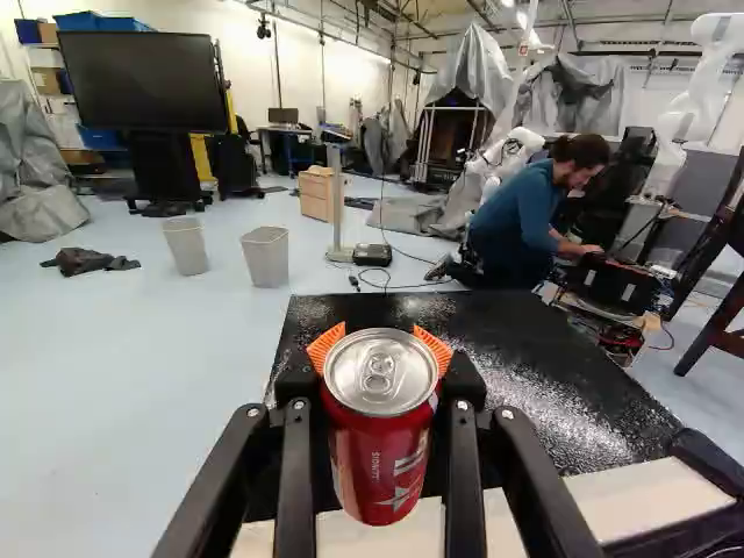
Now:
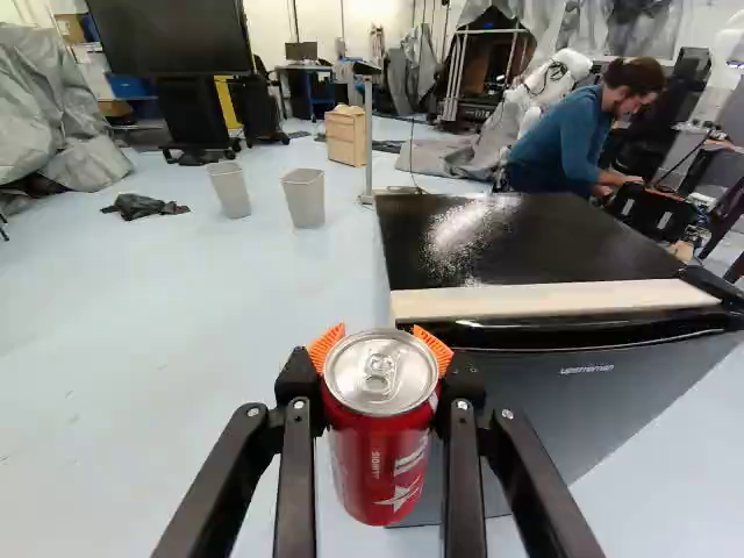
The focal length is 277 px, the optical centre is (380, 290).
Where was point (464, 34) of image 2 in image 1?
[431, 109]
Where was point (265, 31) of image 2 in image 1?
[249, 96]
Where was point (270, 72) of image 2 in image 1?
[251, 132]
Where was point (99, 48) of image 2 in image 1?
[73, 100]
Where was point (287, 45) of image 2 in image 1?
[270, 110]
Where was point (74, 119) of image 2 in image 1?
[32, 167]
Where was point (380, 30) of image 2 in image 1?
[358, 102]
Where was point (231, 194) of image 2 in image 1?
[187, 251]
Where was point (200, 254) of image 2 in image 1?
[139, 316]
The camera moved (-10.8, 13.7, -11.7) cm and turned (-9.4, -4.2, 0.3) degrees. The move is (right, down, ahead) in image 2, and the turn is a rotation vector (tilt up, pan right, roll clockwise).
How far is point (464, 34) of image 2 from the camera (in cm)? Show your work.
Match in image 1: (431, 109)
Lens distortion: small
Without the rotation = (431, 109) rotated by (9.4, 4.2, -0.3) degrees = (460, 31)
Shift in x = 460 − 464 = -4 px, too small to triangulate
Depth by eye ≈ 399.3 cm
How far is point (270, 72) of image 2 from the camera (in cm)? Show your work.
Match in image 1: (251, 132)
Lens distortion: small
Without the rotation = (251, 132) rotated by (9.4, 4.2, -0.3) degrees = (261, 72)
Shift in x = 261 − 270 = -9 px, too small to triangulate
Depth by eye ≈ 556.2 cm
